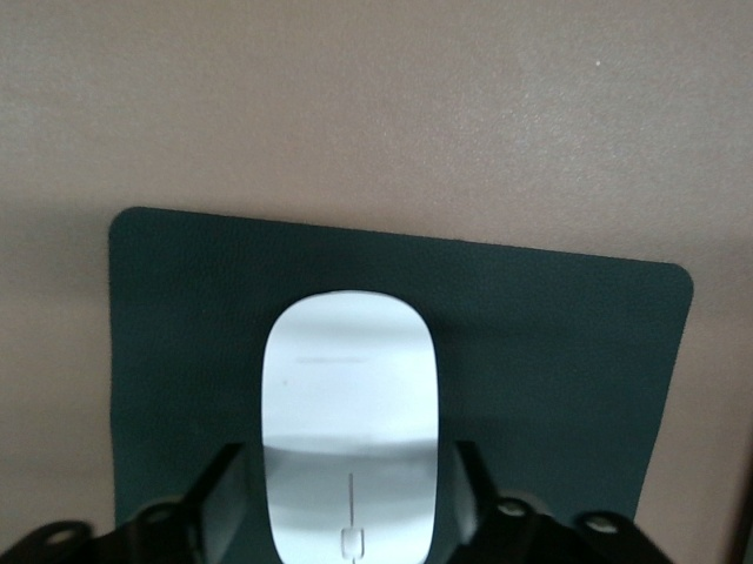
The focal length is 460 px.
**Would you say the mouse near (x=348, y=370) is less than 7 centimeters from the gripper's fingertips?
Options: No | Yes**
Yes

